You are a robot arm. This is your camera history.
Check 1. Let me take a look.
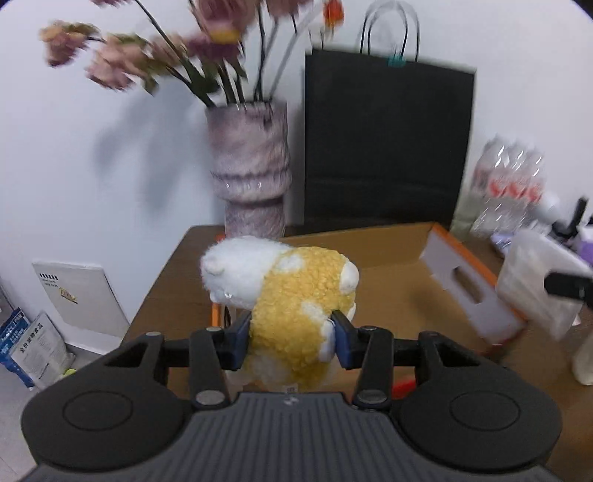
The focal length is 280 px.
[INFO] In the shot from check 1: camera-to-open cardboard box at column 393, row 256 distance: 41.1 cm
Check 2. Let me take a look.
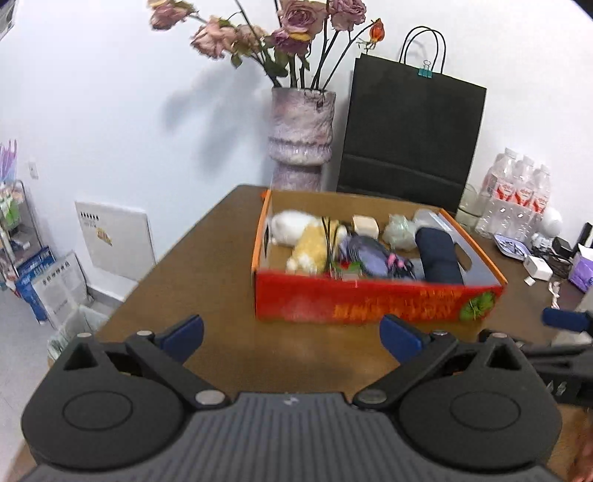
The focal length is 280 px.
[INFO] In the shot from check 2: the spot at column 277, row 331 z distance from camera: 29.9 cm
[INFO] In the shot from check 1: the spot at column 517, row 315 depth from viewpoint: 23.0 cm
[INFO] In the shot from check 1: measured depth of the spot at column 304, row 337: 12.2 cm
